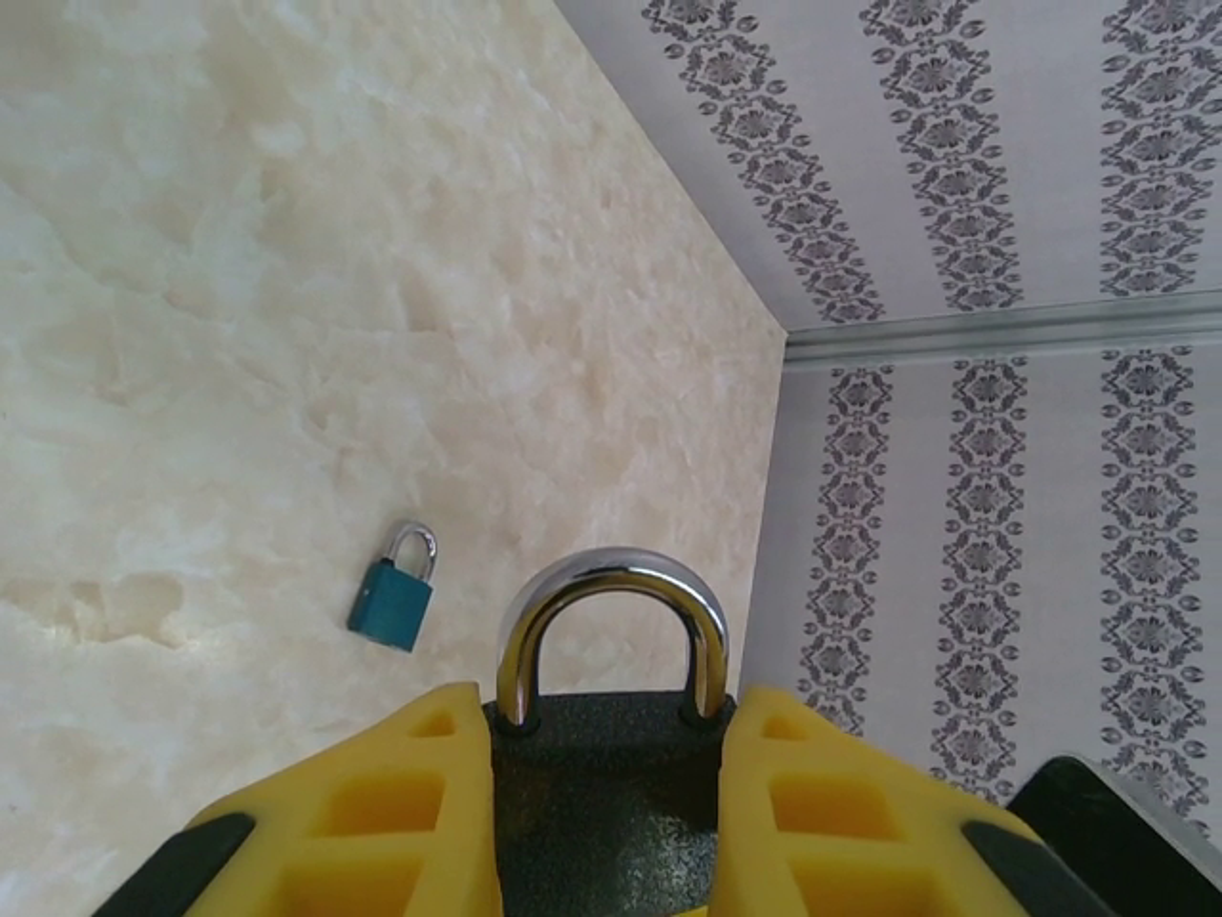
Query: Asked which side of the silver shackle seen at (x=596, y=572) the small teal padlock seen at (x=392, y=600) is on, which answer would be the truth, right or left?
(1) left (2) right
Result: (1)
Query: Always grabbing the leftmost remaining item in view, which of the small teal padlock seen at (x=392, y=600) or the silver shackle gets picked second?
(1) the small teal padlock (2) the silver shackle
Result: (2)
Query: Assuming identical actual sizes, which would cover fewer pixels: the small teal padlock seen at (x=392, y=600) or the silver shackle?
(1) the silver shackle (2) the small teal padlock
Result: (2)
